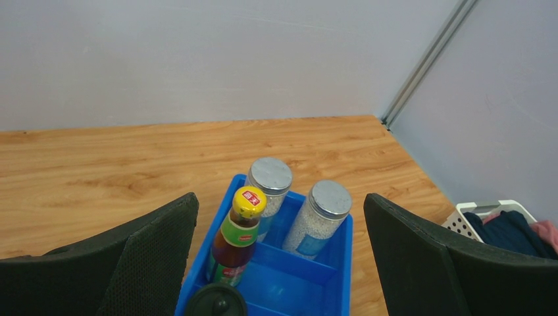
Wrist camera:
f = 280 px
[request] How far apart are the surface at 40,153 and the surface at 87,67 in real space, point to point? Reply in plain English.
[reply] The segment joining the surface at 40,153 and the surface at 87,67 has a length of 162 mm.
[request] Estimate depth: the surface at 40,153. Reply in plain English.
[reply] In this image, the depth of the surface at 40,153 is roughly 462 mm.
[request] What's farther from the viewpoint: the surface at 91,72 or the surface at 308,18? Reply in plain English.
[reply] Between the surface at 91,72 and the surface at 308,18, the object deeper in the scene is the surface at 308,18.
